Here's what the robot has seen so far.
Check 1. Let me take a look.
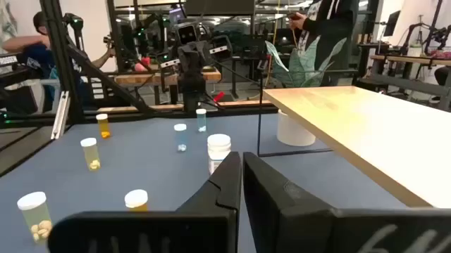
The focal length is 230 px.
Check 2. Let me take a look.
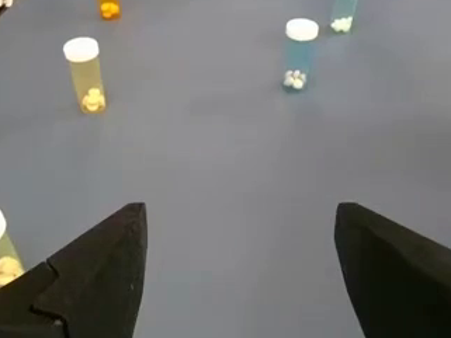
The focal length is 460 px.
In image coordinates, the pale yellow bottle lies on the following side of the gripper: left.
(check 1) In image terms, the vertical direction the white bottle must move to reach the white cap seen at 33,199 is down.
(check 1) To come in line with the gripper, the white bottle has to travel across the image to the right.
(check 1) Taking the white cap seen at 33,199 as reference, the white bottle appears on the right side in the photo.
